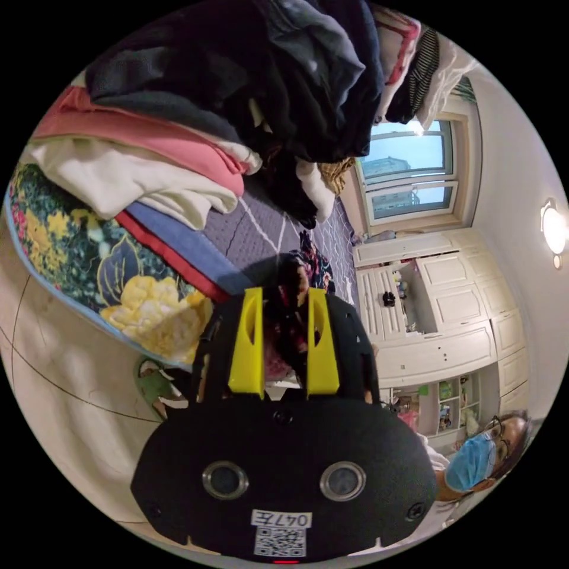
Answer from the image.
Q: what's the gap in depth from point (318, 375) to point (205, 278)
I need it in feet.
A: 0.4 feet
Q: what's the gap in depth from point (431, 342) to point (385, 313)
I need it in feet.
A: 1.4 feet
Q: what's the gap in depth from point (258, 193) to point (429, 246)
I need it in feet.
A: 4.5 feet
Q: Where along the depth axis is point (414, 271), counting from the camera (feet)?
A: 5.9 feet
